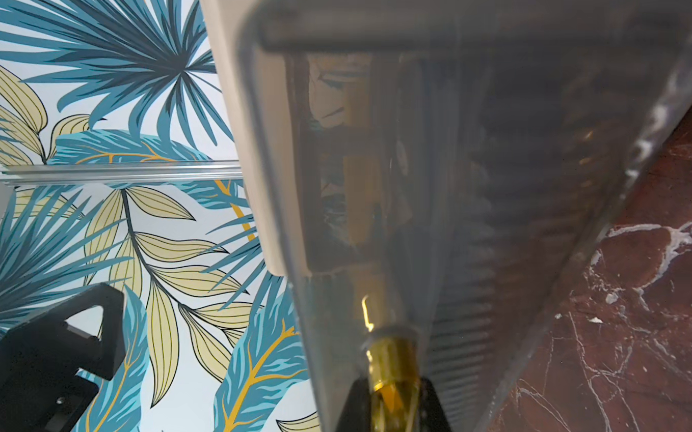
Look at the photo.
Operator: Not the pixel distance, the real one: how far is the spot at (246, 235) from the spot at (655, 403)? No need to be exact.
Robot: 78cm
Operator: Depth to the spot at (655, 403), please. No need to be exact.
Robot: 21cm
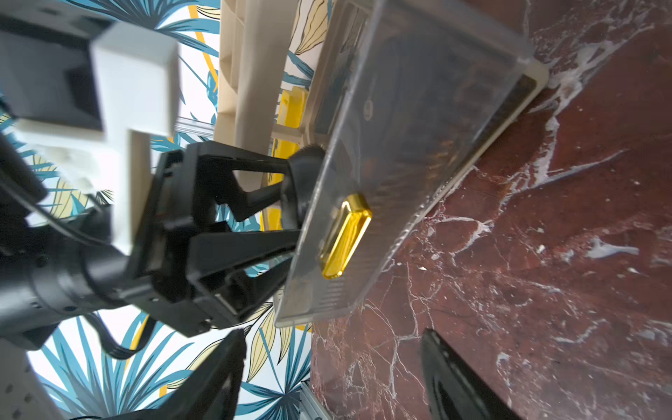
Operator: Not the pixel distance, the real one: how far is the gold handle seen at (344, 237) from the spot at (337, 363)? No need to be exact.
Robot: 53cm
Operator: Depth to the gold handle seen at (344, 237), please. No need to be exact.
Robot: 11cm
